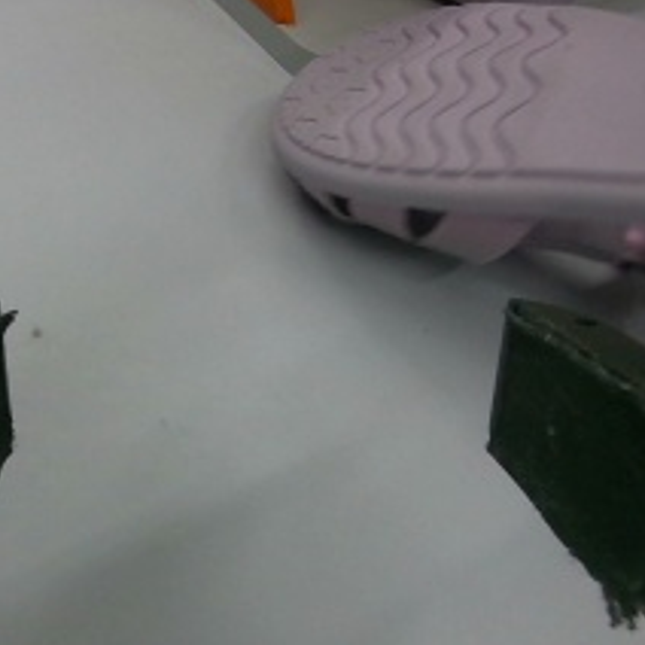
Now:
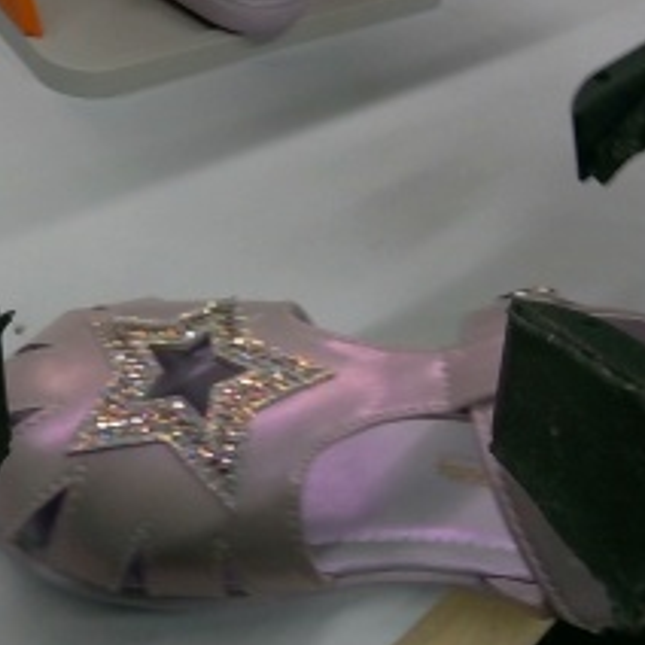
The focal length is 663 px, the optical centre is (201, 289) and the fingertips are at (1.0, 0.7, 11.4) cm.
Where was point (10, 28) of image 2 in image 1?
[255, 16]
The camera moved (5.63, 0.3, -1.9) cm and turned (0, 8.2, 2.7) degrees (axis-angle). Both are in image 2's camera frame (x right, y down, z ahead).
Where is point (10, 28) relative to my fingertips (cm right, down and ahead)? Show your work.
Match in image 1: (255, 16)
Lens distortion: small
With the camera's turn undone = (255, 16) rotated by (0, -8.2, -2.7) degrees = (147, 16)
Parallax in x = 147 - 10 = 137 px
Pixels from centre = 147 - 201 = -54 px
Depth = (focal length * move right - pixels from centre * move ahead) / parallax = (663 * 5.63 - (-54) * (-1.9)) / 137 = (3732.69 - 102.6) / 137 = 3630.09 / 137 = 26.5 cm
Right of the camera = (x - centre x) * depth / focal length = (10 - 201) * 26.5 / 663 = -7.6 cm
Down from the camera = (y - centre y) * depth / focal length = (28 - 289) * 26.5 / 663 = -10.4 cm
From the fingertips = (right, down, depth) - fingertips = (-7.6, -10.4, 26.5) - (1.0, 0.7, 11.4) = (-8.6, -11.1, 15.1) cm
Is that point where the fingertips would close? no
